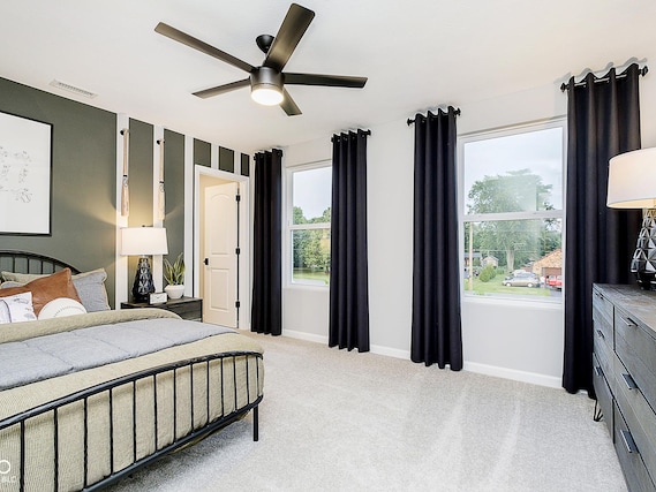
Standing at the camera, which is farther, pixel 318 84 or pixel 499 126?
pixel 499 126

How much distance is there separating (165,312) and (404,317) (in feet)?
7.55

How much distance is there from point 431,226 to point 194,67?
244 centimetres

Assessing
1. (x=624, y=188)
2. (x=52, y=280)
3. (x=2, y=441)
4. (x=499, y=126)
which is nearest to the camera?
(x=2, y=441)

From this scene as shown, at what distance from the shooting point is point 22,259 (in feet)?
9.84

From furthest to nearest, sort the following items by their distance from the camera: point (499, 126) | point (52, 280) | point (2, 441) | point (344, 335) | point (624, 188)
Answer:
point (344, 335)
point (499, 126)
point (52, 280)
point (624, 188)
point (2, 441)

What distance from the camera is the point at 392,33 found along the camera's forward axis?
90.7 inches

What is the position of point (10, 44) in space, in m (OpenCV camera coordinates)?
(-2.12, -1.35, 2.43)

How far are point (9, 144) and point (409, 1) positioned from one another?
10.5ft

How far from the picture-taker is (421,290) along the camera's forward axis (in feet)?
11.6

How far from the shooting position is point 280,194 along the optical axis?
4816 millimetres

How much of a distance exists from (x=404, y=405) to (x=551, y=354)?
140 cm

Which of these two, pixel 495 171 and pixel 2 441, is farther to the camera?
pixel 495 171

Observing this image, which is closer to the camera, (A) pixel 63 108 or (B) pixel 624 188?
(B) pixel 624 188

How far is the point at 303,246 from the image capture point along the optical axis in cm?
477

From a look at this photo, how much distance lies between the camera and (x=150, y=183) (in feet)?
12.9

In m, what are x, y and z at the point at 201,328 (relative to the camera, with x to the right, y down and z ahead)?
(-0.76, 0.50, 2.15)

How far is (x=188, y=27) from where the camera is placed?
2254 millimetres

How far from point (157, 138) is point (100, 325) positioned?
2.50 meters

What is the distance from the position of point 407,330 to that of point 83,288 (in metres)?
2.96

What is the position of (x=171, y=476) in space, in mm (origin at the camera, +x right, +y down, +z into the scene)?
(-781, 1150, 1803)

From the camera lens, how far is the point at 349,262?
13.3ft

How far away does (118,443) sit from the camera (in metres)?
1.46
